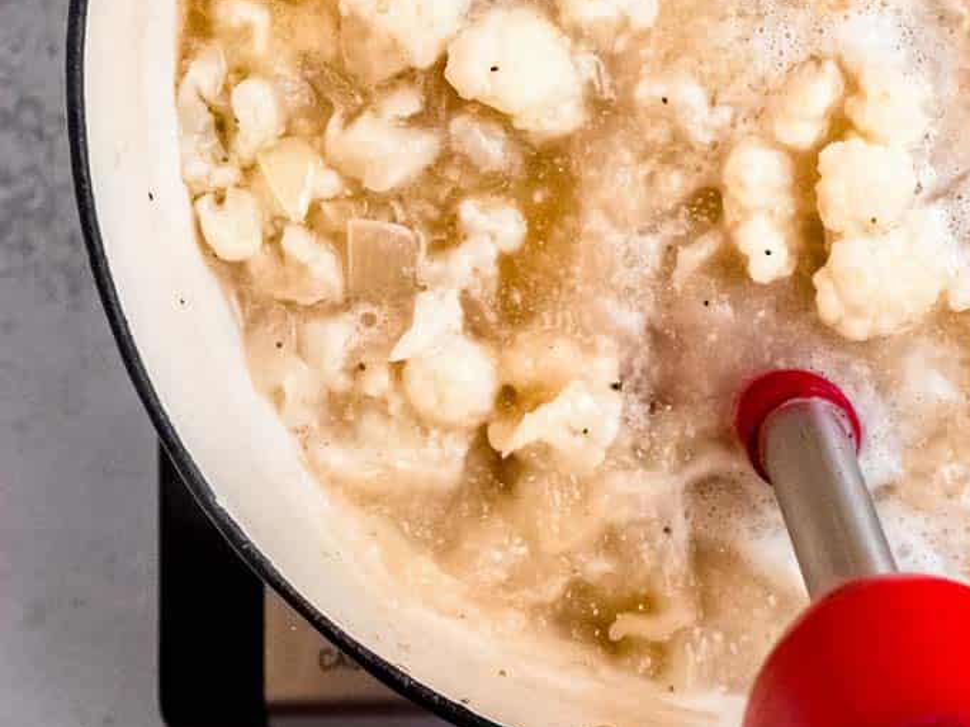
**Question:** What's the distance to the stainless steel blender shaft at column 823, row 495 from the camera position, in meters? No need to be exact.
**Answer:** Somewhere near 0.61 meters.

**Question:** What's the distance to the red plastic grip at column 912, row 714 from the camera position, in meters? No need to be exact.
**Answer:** Somewhere near 0.49 meters.

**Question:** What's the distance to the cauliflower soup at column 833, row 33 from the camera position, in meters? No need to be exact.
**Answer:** Somewhere near 0.69 meters.

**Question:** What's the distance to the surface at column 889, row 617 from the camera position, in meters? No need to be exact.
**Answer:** Somewhere near 0.51 meters.

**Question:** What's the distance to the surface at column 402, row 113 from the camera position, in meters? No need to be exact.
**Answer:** Somewhere near 0.68 meters.

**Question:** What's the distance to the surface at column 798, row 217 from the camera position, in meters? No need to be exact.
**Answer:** Somewhere near 0.68 meters.

